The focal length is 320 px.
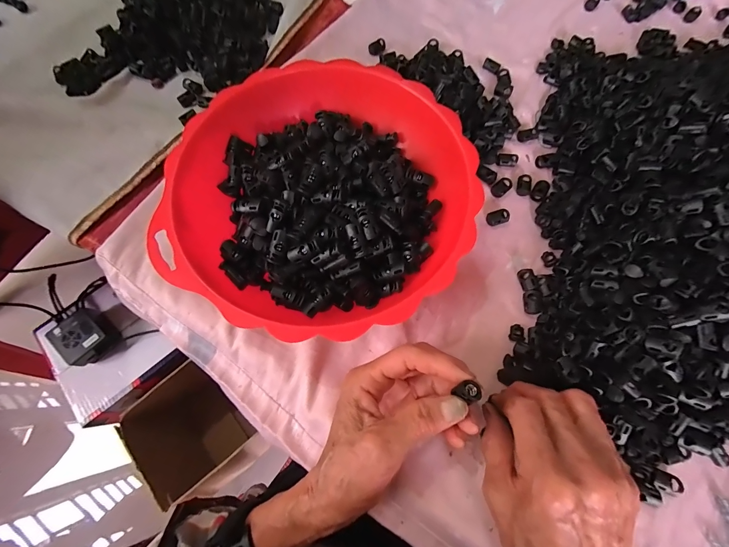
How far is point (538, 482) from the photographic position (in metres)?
0.173

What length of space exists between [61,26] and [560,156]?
0.604m

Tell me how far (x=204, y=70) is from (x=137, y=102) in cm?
8.3

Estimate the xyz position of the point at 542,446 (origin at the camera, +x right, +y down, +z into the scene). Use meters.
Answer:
(0.102, 0.098, 0.183)

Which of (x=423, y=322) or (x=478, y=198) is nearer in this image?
(x=478, y=198)

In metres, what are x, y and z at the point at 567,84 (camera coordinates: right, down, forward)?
(0.225, -0.210, 0.357)

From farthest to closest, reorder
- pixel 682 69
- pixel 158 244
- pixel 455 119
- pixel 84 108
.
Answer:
pixel 84 108 → pixel 682 69 → pixel 455 119 → pixel 158 244

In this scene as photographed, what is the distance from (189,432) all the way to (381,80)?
73.7 centimetres

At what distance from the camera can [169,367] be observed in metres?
0.590

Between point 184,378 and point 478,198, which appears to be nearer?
point 478,198

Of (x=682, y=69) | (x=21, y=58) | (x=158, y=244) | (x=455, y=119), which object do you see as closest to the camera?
(x=158, y=244)

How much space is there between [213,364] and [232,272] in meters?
0.096

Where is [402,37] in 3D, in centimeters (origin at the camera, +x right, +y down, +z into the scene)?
(4.7, -28.8, 39.3)

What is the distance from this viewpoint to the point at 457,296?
11.48 inches

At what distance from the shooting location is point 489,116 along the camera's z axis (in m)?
0.333

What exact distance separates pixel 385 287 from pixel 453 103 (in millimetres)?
202

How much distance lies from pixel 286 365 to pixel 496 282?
203 mm

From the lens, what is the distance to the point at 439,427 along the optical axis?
196 mm

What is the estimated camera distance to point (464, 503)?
23.7cm

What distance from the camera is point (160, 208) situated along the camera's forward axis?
0.248 meters

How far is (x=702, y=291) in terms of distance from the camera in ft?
0.779

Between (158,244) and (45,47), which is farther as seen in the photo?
(45,47)

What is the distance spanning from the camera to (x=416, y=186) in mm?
296
